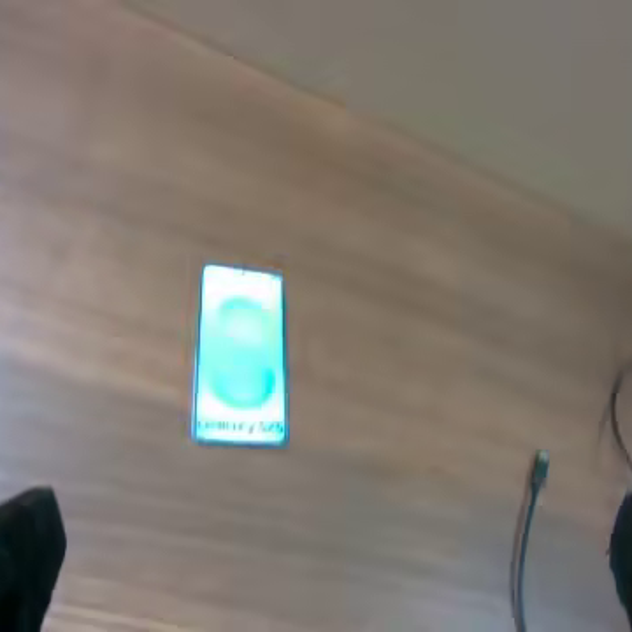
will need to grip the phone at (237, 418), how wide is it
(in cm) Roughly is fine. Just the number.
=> 7
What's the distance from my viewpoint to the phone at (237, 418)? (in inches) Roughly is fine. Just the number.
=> 17
